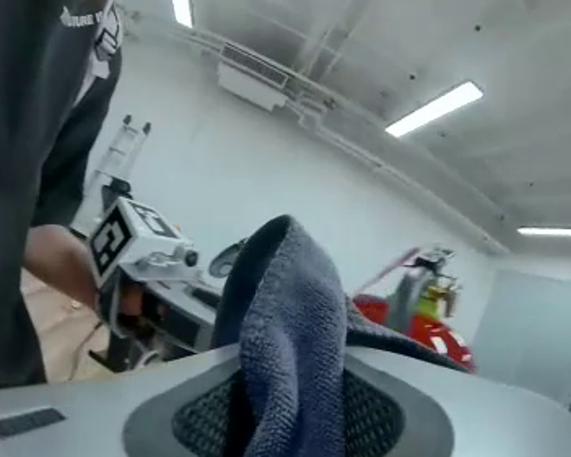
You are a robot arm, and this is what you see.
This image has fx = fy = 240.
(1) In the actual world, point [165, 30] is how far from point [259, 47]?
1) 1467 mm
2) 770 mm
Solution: 1
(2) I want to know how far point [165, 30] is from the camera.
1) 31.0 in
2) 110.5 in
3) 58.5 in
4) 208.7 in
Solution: 2
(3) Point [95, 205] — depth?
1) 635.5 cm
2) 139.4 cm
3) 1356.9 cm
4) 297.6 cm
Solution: 4
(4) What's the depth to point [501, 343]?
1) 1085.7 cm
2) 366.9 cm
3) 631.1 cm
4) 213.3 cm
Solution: 2
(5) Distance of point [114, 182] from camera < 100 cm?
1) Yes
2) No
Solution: 2
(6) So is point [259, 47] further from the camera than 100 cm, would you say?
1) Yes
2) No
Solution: 1
